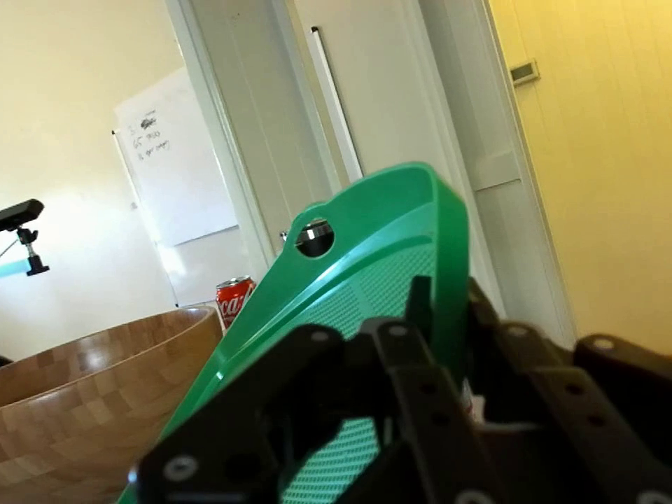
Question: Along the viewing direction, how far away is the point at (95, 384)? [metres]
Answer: approximately 0.366 metres

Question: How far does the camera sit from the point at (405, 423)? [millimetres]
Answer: approximately 92 millimetres

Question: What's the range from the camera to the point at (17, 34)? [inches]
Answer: approximately 92.9 inches

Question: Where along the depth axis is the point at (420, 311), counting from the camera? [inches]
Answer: approximately 5.6 inches

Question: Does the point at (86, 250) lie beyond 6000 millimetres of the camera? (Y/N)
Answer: N

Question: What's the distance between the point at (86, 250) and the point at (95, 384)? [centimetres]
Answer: approximately 239.5 centimetres

